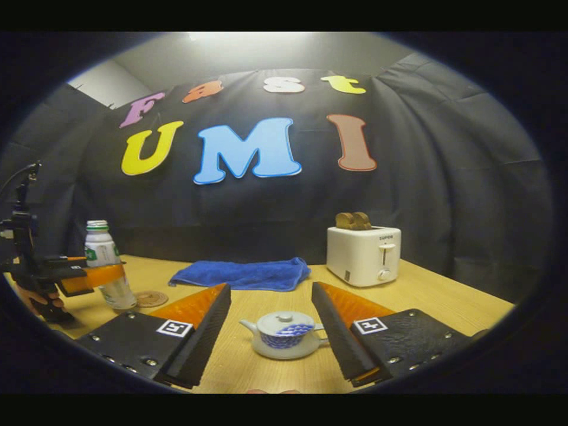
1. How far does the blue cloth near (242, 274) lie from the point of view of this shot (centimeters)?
44.7 centimeters
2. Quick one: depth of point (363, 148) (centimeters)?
59.8 centimeters
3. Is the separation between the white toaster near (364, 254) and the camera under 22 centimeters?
No
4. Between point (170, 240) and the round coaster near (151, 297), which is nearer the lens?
The round coaster near (151, 297)
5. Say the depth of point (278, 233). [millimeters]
608 millimeters
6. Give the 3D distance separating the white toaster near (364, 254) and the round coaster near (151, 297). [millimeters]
483 millimeters
